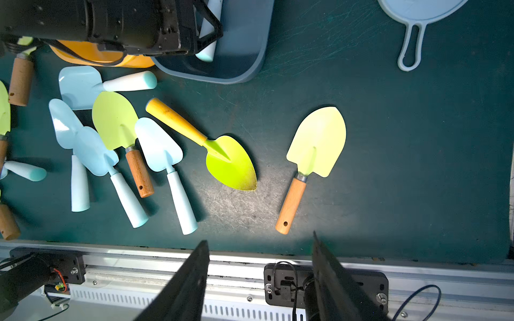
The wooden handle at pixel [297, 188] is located nineteen centimetres from the end effector's fingertips.
